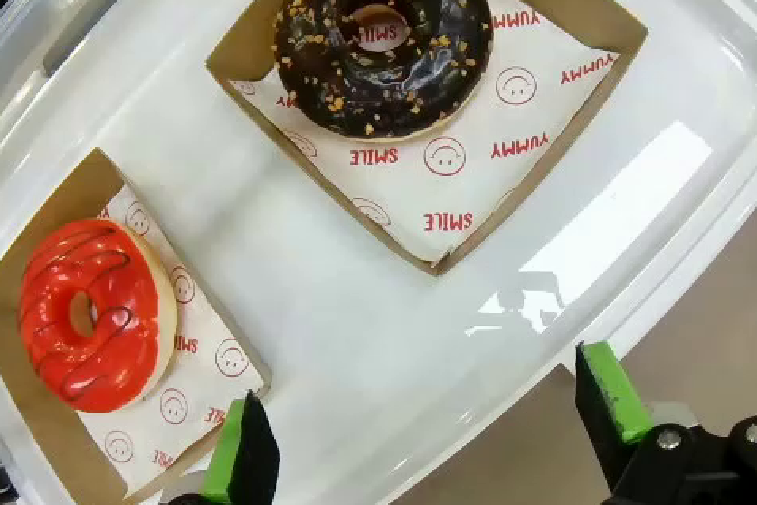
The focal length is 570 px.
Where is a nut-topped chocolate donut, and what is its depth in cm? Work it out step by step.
Position in the image: (357, 91)
Opposite edges: (276, 37), (491, 37)
Size in the image = 491 - 276 = 215 px
Real size: about 8.9 cm
Depth = focal length * real size / size in the image = 570 * 8.9 / 215 = 23.6 cm
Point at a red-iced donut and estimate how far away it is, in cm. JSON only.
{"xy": [103, 371], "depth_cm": 23.5}
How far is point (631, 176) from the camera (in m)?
0.22
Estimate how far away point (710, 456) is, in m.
0.09
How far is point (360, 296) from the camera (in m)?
0.24
